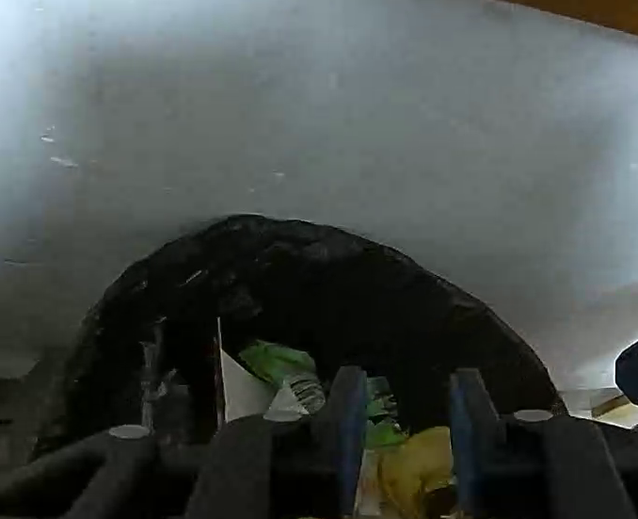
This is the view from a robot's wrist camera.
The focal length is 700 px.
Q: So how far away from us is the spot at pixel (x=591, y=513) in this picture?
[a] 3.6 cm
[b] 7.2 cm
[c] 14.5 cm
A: [b] 7.2 cm
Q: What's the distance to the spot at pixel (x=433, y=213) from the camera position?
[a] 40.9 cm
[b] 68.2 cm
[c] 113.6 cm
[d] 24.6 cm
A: [a] 40.9 cm
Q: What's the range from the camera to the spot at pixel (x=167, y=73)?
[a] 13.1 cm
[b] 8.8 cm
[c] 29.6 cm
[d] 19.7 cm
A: [c] 29.6 cm
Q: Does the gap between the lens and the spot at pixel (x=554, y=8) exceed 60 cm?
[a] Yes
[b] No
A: [b] No
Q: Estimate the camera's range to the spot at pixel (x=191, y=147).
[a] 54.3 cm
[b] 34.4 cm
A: [b] 34.4 cm
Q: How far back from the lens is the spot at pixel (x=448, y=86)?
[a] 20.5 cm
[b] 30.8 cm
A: [b] 30.8 cm
